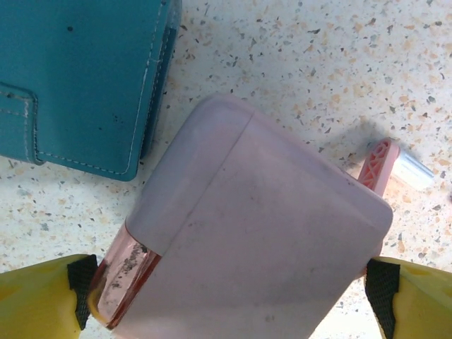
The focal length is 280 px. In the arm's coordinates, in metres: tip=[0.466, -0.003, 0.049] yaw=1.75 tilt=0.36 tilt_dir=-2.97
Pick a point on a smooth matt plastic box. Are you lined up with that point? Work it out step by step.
Smooth matt plastic box: at (253, 232)
Where the gripper would land: (229, 270)
Error right in the picture ≈ 0.007 m
Error up in the picture ≈ 0.018 m
Picture right, in the arm's axes = (cos(yaw), sin(yaw)) = (cos(1.75), sin(1.75)) = (-0.178, 0.984)
Picture up, in the arm's axes = (-sin(yaw), cos(yaw)) = (-0.984, -0.178)
Move = error right · picture right + error up · picture up = 0.007 · (-0.178, 0.984) + 0.018 · (-0.984, -0.178) = (-0.019, 0.004) m
Target = tip + move = (0.466, -0.003) + (-0.019, 0.004) = (0.447, 0.001) m
Length of the move = √((-0.019)² + 0.004²) = 0.019 m
Lined up (within 0.02 m)? 0.019 < 0.02, so yes
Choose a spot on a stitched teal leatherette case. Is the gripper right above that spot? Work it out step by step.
Stitched teal leatherette case: at (78, 78)
Where the gripper would land: (229, 270)
Error right in the picture ≈ -0.057 m
Error up in the picture ≈ 0.067 m
Picture right, in the arm's axes = (cos(yaw), sin(yaw)) = (cos(1.75), sin(1.75)) = (-0.178, 0.984)
Picture up, in the arm's axes = (-sin(yaw), cos(yaw)) = (-0.984, -0.178)
Move = error right · picture right + error up · picture up = -0.057 · (-0.178, 0.984) + 0.067 · (-0.984, -0.178) = (-0.056, -0.068) m
Target = tip + move = (0.466, -0.003) + (-0.056, -0.068) = (0.410, -0.071) m
Length of the move = √((-0.056)² + (-0.068)²) = 0.088 m
Lined up (within 0.02 m)? 0.088 ≥ 0.02, so no
